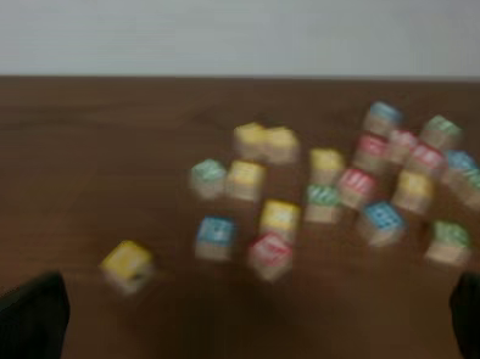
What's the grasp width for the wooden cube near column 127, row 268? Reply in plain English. Measured across, the wooden cube near column 127, row 268 comes to 4.1 cm.
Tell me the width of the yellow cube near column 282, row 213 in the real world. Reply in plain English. The width across the yellow cube near column 282, row 213 works out to 3.8 cm.
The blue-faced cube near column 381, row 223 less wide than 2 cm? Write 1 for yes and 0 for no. 0
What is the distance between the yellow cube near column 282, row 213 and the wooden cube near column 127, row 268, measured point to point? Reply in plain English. The distance from the yellow cube near column 282, row 213 to the wooden cube near column 127, row 268 is 15.9 cm.
